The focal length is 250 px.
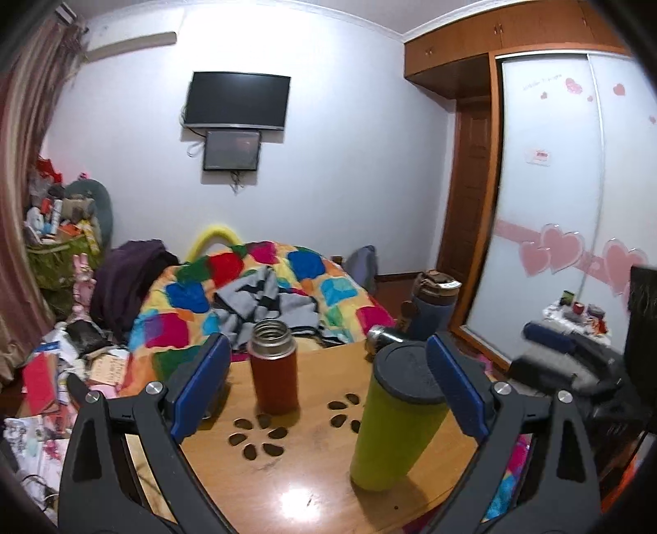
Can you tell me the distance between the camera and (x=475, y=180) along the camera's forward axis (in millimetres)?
2067

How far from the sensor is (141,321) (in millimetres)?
605

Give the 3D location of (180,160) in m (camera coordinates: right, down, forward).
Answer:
(-1.075, -0.763, 1.486)

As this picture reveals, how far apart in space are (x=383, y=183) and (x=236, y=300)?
6.080 ft

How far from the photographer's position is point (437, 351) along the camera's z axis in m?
0.10

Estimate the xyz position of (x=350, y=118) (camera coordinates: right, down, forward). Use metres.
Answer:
(0.183, -1.235, 1.860)

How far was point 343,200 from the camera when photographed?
2.10 meters

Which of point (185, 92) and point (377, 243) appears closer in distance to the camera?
point (185, 92)

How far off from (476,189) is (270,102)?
6.545 feet

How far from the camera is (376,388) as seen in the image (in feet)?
0.49

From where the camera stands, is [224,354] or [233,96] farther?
[233,96]

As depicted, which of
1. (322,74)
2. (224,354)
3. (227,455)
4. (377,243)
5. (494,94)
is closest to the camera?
(224,354)

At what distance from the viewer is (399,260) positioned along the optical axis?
2.56 metres

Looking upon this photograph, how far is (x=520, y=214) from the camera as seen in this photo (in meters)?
1.17

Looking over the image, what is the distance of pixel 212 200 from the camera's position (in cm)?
169.2

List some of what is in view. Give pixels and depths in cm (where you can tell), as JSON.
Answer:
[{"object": "red flask", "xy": [274, 368], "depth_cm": 27.0}, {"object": "blue jug", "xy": [433, 306], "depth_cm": 39.2}, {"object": "green cup", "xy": [394, 419], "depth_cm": 13.8}, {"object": "dark bottle", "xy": [380, 337], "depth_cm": 40.7}, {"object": "wooden worktop", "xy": [296, 489]}]

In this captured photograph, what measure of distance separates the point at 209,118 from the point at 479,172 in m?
2.38

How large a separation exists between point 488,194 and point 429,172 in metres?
1.14
